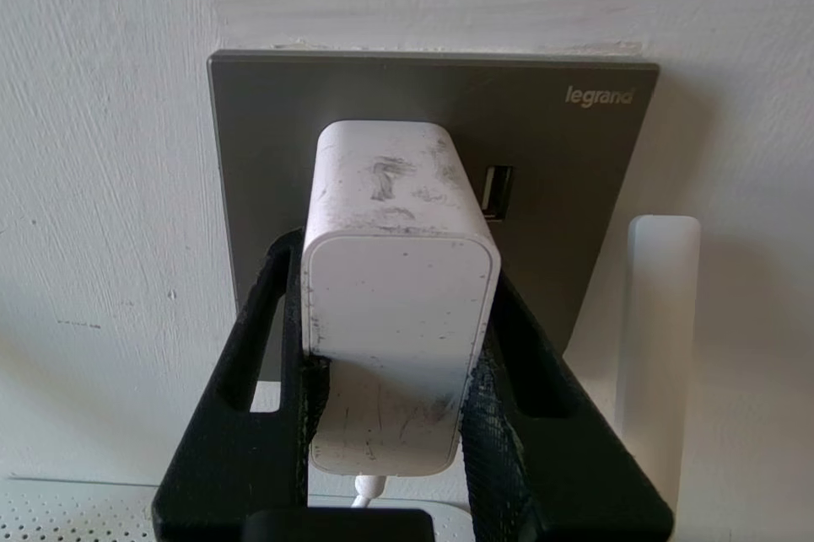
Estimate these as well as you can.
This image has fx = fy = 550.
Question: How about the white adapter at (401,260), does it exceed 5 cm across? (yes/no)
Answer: no

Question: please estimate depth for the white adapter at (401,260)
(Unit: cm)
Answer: Looks like 8.6 cm.

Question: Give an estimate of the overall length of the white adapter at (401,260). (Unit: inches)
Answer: About 2.9 in, I think.

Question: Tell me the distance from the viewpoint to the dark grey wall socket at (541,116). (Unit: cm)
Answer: Depth: 11.2 cm.

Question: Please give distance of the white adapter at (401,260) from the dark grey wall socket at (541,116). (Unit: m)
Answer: About 0.051 m apart.

